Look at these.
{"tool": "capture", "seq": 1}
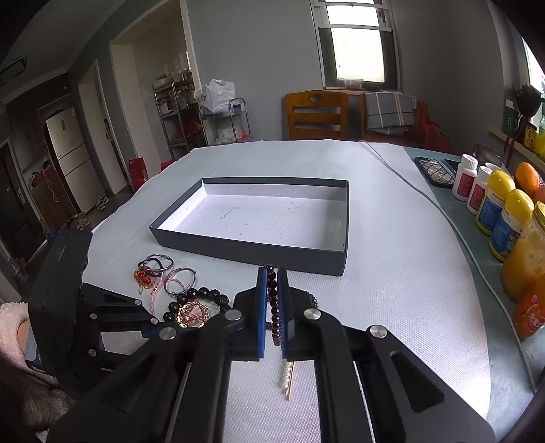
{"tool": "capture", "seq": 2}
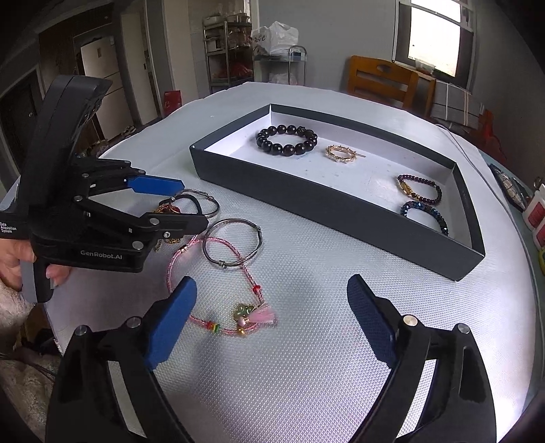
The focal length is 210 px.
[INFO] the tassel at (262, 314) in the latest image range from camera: 12.0 cm
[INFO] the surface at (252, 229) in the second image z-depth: 17.5 cm
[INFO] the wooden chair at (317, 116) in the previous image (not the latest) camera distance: 116.4 cm
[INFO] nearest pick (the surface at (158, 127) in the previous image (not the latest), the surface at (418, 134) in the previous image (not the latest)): the surface at (418, 134) in the previous image (not the latest)
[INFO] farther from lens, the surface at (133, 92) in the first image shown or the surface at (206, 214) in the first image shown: the surface at (133, 92) in the first image shown
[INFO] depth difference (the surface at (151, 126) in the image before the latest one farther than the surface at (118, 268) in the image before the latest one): 178.9 cm
